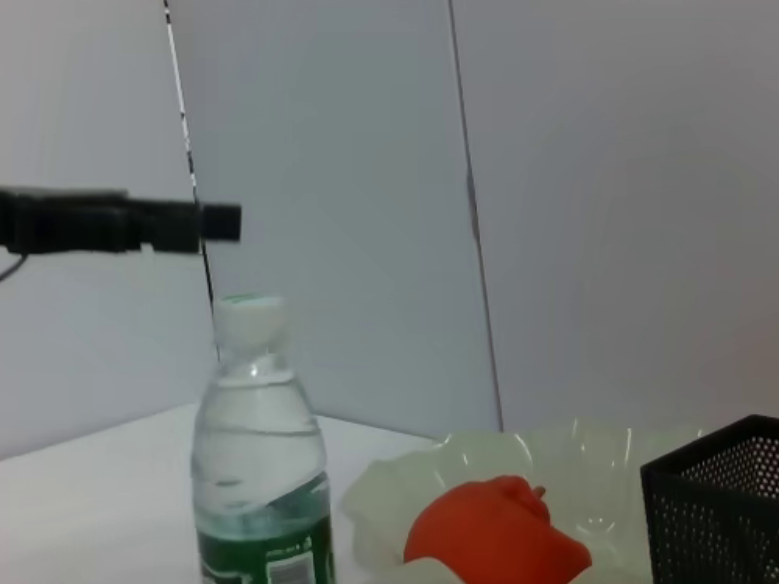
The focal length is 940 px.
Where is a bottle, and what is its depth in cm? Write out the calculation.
Location: (264, 505)
Opposite edges: (191, 470), (326, 458)
Size in pixels = sqrt((326 - 191)^2 + (470 - 458)^2) = 136 px
Real size ≈ 5.9 cm
Distance from the camera = focal length * real size / size in pixels = 940 * 5.9 / 136 = 40.8 cm
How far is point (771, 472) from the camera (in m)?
0.370
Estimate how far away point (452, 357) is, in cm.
71.9
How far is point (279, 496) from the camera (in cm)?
39.5
